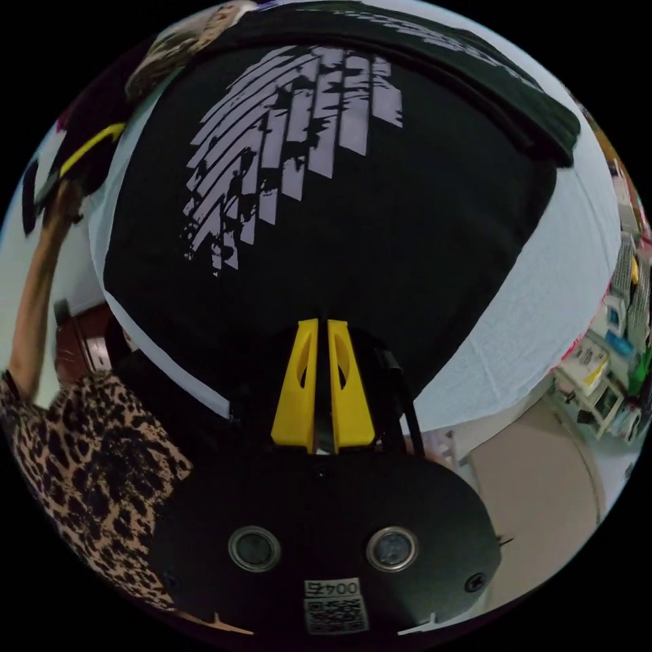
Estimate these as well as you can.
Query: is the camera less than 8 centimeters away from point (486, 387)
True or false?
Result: False.
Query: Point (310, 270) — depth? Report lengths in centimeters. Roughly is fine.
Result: 18 centimeters.
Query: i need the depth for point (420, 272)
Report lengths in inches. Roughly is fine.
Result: 6 inches.
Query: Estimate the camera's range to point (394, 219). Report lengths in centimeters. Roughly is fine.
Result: 14 centimeters.
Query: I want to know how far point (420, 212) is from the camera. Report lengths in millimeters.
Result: 137 millimeters.
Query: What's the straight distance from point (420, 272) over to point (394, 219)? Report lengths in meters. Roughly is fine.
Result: 0.05 meters.
